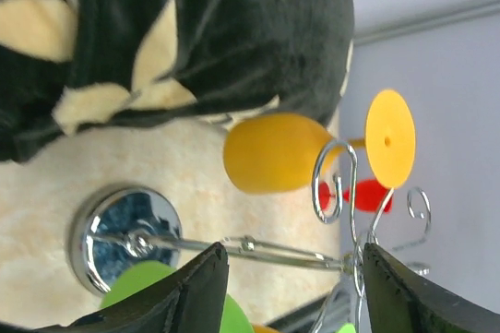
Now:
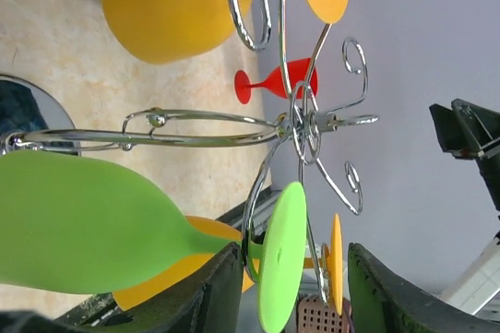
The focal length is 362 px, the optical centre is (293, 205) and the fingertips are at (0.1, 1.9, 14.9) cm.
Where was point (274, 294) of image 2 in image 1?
out of view
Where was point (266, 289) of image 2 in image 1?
out of view
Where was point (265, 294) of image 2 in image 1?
out of view
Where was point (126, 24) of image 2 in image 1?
[239, 168]
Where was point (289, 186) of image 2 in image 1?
[342, 328]
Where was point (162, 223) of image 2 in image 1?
out of view
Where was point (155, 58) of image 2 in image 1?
[252, 191]
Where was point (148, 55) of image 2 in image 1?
[248, 189]
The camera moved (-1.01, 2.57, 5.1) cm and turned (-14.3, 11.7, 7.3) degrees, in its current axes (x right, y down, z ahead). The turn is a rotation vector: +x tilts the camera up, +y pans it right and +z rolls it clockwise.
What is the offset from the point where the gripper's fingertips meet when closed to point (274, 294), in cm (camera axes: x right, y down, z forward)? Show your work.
Same point in image 1: out of view, so can't triangulate
Estimated depth ≈ 16.8 cm
Right of the camera = (x - centre x) × depth / focal length = (274 - 293) × 16.8 / 362 = -0.9 cm
Down from the camera = (y - centre y) × depth / focal length = (294 - 205) × 16.8 / 362 = 4.1 cm
From the fingertips = (right, down, depth) - fingertips = (-0.9, 4.1, 16.8) - (0.1, 1.9, 14.9) = (-1.0, 2.2, 1.9) cm
Would closing now pinch that exact spot? no
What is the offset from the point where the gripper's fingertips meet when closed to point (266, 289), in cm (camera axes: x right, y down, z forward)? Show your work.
Same point in image 1: out of view, so can't triangulate
Estimated depth ≈ 15.4 cm
Right of the camera = (x - centre x) × depth / focal length = (266 - 293) × 15.4 / 362 = -1.1 cm
Down from the camera = (y - centre y) × depth / focal length = (289 - 205) × 15.4 / 362 = 3.6 cm
From the fingertips = (right, down, depth) - fingertips = (-1.1, 3.6, 15.4) - (0.1, 1.9, 14.9) = (-1.2, 1.7, 0.5) cm
Would closing now pinch that exact spot? maybe
